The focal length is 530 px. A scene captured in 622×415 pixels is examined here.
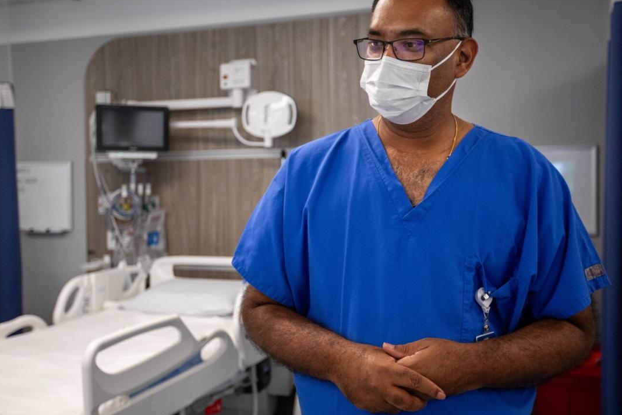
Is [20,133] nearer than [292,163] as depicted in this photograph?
No

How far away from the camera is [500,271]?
1088 mm

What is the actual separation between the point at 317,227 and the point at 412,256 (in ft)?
0.72

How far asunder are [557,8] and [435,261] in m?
2.38

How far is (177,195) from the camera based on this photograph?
354cm

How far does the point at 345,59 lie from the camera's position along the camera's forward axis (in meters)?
3.18

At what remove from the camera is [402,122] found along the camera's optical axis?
3.89ft

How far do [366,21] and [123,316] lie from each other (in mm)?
2147

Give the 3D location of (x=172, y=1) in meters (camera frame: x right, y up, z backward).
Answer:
(-0.92, 1.37, -3.55)

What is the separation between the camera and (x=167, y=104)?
134 inches

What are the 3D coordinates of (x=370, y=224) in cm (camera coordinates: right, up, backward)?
(13, -4, -112)

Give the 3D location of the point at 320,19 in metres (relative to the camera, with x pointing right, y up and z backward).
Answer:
(0.06, 1.14, -3.22)

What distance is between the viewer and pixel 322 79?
127 inches

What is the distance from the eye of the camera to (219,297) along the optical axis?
283cm

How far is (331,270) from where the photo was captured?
3.77ft

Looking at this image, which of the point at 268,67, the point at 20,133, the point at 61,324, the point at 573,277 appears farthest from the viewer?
the point at 20,133

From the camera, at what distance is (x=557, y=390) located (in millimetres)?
2485

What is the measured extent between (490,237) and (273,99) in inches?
89.0

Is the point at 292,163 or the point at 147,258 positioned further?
the point at 147,258

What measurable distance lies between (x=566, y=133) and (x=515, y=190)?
198cm

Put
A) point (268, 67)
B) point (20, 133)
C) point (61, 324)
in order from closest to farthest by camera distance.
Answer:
1. point (61, 324)
2. point (268, 67)
3. point (20, 133)

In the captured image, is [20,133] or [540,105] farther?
[20,133]

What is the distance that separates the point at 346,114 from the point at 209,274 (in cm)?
134
